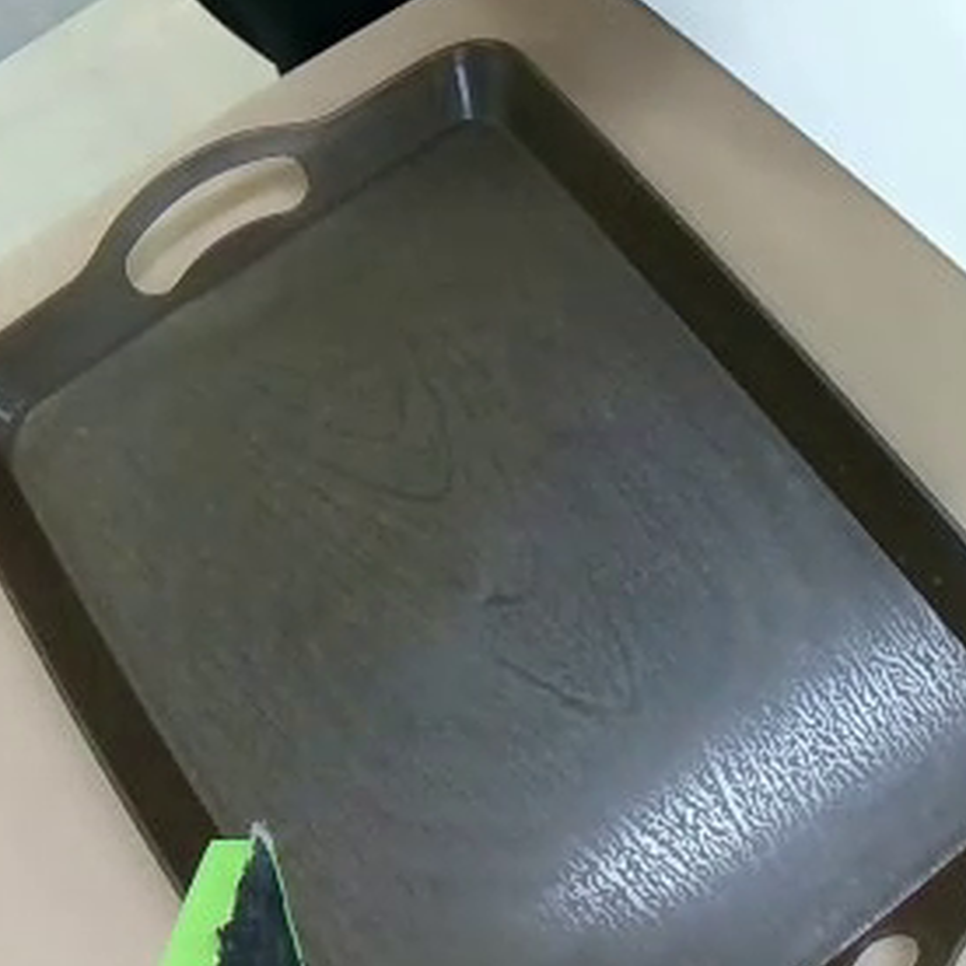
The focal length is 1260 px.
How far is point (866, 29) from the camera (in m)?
0.545
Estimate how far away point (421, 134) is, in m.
0.522
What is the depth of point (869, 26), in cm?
54.6
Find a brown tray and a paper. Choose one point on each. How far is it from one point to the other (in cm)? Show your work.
Brown tray: at (442, 540), depth ~ 46.0 cm
Paper: at (964, 43), depth ~ 54.1 cm
Gap in the image plane ~ 31.7 cm
Depth gap = 54.1 - 46.0 = 8.1 cm
Distance = sqrt(gap in the image plane**2 + depth gap**2) = sqrt(31.7**2 + 8.1**2) = 32.7 cm
